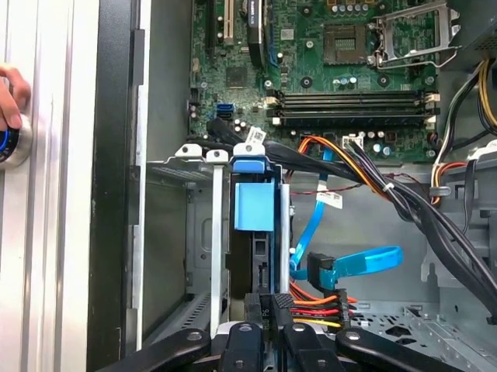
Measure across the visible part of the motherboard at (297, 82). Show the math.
True size ≈ 24.3 cm
Opposite edges: (191, 82), (436, 82)
Size in pixels = 436 - 191 = 245 px
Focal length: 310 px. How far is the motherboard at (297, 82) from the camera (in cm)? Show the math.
Distance from the camera = focal length × true size / size in pixels = 310 × 24.3 / 245 = 30.7 cm
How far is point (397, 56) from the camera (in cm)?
29.8
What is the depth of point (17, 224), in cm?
35.5
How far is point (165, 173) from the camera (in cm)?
24.1
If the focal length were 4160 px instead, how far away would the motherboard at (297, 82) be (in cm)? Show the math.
Distance from the camera = focal length × true size / size in pixels = 4160 × 24.3 / 245 = 412.6 cm
